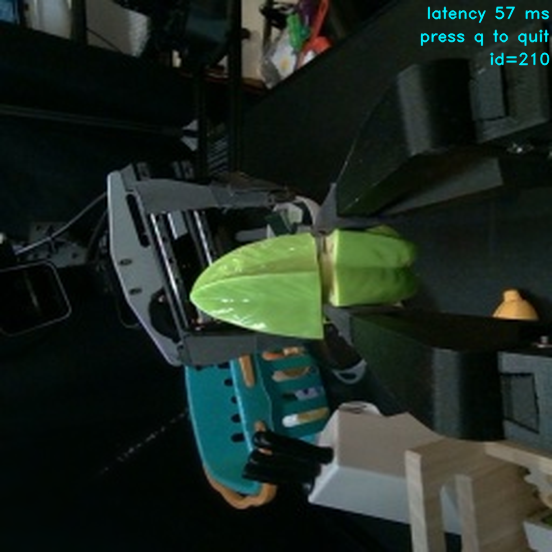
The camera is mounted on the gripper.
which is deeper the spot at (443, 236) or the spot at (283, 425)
spot at (283, 425)
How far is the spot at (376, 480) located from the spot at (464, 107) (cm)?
30.1
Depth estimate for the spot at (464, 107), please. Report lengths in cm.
7.1
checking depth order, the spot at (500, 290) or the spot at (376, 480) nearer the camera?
spot at (376, 480)
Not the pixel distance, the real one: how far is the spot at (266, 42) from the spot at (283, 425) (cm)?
95.5
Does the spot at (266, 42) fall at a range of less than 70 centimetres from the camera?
no
